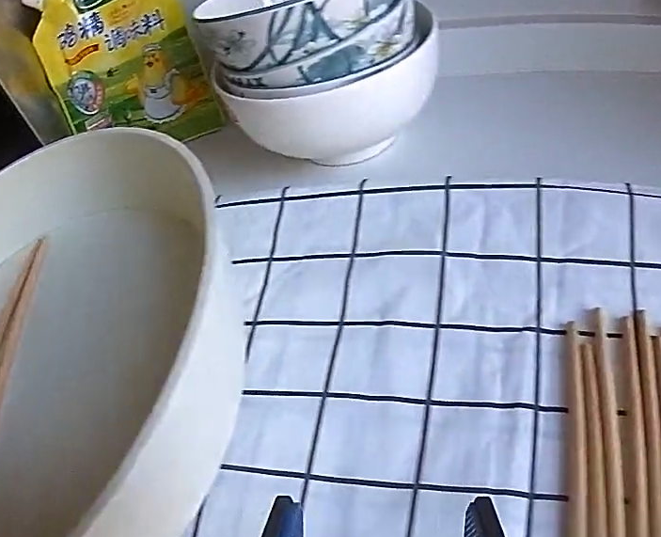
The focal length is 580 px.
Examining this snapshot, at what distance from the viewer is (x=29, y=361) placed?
0.295m

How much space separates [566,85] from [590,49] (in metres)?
0.036

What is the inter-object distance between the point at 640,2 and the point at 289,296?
1.051 ft

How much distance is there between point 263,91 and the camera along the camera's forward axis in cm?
29.6

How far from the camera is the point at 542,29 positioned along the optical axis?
36.7 cm

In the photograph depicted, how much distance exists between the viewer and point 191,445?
20.2cm

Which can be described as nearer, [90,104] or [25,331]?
[25,331]

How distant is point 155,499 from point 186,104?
12.33 inches

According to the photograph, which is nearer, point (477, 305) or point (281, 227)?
point (477, 305)

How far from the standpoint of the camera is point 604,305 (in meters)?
0.249

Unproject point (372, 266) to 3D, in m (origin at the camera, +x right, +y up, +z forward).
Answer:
(0.021, 0.001, 0.292)

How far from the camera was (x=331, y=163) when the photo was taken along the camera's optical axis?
36.4cm

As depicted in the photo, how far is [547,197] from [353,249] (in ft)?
0.338

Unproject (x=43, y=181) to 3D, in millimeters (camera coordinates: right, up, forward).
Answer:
(-187, 64, 345)

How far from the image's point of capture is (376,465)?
229 millimetres

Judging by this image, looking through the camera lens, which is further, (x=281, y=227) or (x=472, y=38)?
(x=472, y=38)

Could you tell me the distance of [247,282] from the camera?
0.314m

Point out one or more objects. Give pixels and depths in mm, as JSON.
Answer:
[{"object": "checked cloth", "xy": [380, 327], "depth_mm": 272}]
